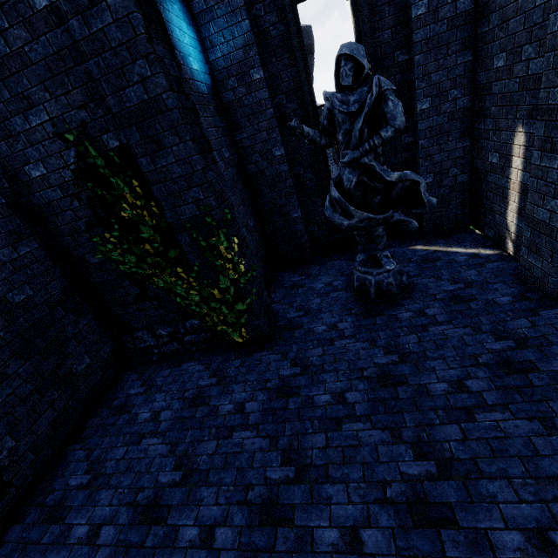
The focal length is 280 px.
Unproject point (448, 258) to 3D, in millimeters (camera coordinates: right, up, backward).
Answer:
(3599, 435, -5922)

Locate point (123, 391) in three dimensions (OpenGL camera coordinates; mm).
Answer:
(-2983, -2147, -5348)

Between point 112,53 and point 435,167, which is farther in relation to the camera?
point 435,167

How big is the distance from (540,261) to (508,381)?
208cm

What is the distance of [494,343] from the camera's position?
3.88 meters

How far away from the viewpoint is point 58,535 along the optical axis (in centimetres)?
338

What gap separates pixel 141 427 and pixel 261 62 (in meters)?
7.20

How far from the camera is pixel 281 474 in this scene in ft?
10.6

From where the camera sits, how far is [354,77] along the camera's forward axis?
4.06 metres

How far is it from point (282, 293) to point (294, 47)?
16.6ft

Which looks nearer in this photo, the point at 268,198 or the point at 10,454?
the point at 10,454

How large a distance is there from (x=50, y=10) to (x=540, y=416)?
721 centimetres

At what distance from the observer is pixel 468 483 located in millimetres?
2672

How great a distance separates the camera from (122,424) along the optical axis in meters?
4.63

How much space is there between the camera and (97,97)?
3.72m

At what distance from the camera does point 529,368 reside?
3438 mm

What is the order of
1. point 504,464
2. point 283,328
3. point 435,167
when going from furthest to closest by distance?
point 435,167 > point 283,328 > point 504,464

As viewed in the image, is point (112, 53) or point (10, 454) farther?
point (10, 454)

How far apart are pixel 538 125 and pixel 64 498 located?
8109mm

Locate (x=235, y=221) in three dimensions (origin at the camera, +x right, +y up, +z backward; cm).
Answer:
(-73, 96, -469)

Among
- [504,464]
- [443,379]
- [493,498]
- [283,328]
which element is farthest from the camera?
[283,328]

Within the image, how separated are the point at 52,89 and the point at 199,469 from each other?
5371 millimetres

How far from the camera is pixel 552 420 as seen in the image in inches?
114
